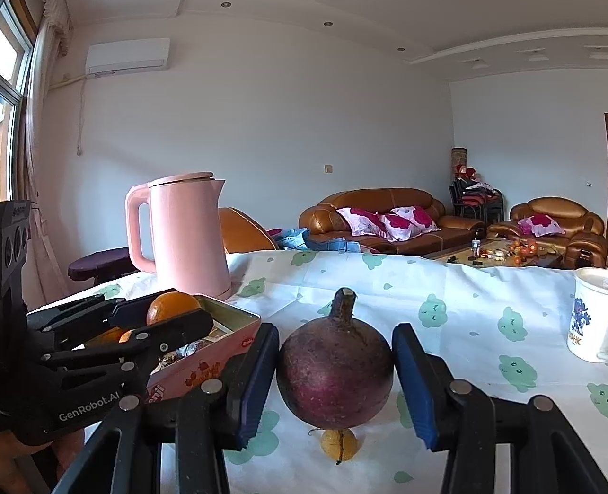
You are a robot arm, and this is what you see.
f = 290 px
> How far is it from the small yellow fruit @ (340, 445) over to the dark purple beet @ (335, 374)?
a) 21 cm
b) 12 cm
b)
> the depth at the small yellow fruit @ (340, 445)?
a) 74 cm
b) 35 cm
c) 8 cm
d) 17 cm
d)
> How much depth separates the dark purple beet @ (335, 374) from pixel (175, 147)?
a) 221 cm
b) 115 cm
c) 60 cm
a)
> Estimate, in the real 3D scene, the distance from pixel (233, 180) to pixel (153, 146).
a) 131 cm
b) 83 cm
b)
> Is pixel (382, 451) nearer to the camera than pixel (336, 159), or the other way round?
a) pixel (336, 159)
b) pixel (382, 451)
b)
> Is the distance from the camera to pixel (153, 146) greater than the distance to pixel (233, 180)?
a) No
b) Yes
a)
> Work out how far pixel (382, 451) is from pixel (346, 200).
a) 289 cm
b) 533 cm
a)
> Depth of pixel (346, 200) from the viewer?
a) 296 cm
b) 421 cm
a)
